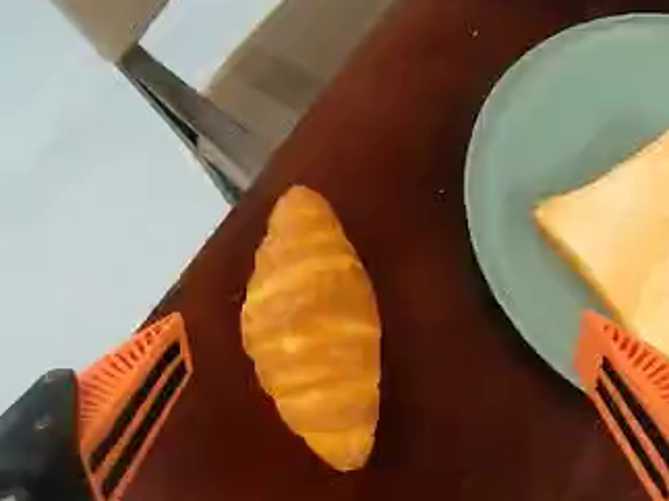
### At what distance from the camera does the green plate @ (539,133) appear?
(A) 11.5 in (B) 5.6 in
A

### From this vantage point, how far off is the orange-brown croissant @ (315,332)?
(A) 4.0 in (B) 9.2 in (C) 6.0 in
B

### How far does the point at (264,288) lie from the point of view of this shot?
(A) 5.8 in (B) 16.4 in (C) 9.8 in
C

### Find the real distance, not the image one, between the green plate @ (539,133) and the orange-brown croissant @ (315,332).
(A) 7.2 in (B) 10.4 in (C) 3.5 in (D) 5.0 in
A

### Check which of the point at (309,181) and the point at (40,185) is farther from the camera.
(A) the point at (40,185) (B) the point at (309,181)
A

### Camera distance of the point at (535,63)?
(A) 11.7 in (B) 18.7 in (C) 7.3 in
A

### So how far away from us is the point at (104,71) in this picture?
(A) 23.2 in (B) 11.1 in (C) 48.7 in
C

